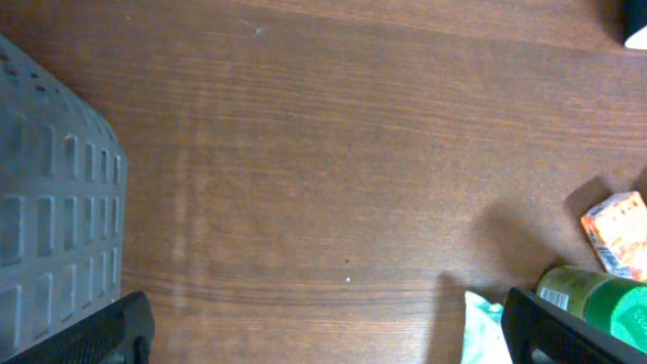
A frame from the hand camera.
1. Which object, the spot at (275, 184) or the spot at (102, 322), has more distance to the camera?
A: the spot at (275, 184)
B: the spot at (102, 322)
A
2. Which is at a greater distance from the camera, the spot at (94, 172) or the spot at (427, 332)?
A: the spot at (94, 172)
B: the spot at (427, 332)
B
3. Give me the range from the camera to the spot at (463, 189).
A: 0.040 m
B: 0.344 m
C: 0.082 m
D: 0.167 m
B
